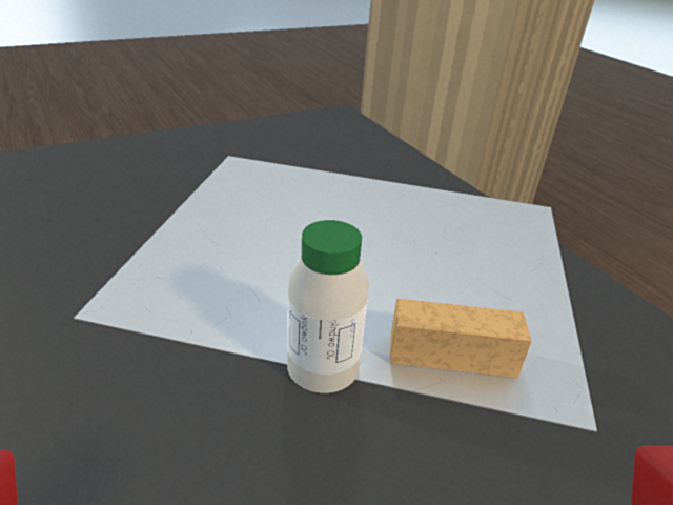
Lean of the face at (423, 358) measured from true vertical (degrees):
0 deg
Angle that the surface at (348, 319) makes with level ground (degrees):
89 deg
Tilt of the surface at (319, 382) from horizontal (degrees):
90 deg
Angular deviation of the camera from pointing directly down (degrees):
55 deg
